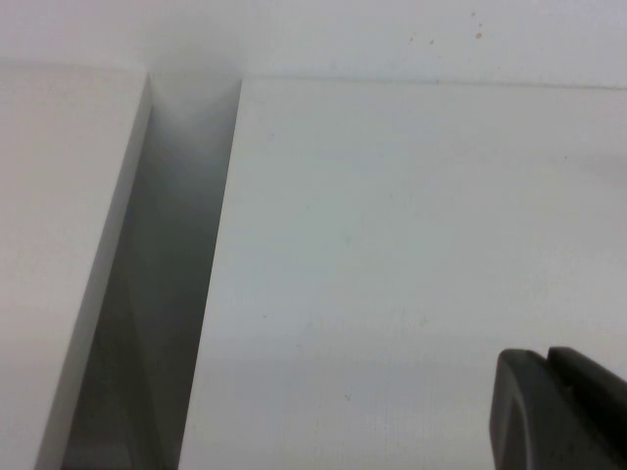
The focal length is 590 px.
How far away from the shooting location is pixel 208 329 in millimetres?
325

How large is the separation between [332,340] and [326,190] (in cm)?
14.1

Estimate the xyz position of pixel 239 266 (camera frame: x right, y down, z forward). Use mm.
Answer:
(-43, 15, 364)

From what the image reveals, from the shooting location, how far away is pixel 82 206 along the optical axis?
0.403m

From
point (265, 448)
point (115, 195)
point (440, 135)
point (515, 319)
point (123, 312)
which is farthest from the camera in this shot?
point (123, 312)

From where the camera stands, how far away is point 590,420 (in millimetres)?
85

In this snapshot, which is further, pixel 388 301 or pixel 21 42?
pixel 21 42

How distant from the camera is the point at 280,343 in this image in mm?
320

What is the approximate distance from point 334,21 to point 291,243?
24.6cm

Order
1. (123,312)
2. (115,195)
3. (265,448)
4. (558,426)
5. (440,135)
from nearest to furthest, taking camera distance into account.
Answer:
(558,426) → (265,448) → (115,195) → (440,135) → (123,312)

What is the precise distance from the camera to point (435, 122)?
1.686 ft

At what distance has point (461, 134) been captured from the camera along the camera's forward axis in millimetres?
501

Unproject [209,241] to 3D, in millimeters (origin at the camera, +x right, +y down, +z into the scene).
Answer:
(-115, -2, 678)

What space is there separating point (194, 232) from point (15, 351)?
0.365 meters

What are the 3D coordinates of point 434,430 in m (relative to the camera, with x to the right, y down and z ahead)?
(0.060, 0.090, 0.284)

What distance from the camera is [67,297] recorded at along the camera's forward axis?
341mm

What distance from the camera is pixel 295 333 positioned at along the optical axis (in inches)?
12.83

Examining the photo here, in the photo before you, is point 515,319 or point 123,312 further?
point 123,312

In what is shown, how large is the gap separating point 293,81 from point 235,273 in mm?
261

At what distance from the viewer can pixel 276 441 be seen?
0.907 feet

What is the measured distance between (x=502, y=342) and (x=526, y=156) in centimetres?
20.8

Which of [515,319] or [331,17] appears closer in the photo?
[515,319]

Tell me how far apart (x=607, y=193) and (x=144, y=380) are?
60.0 centimetres
